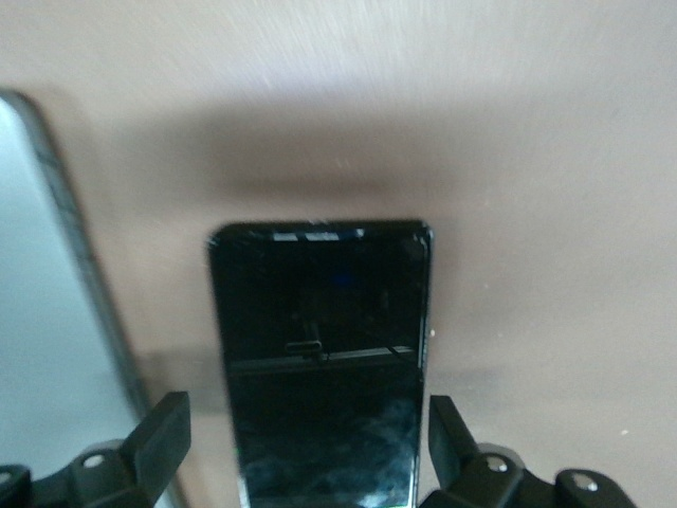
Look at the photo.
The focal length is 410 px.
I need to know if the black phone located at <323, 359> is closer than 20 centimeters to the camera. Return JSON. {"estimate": true}
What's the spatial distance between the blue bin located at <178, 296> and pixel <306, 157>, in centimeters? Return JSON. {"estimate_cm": null}
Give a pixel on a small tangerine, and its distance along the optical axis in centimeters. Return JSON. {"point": null, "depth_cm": null}
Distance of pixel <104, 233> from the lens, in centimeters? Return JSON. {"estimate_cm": 13.9}
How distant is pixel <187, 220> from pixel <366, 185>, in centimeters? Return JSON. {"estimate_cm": 6.1}
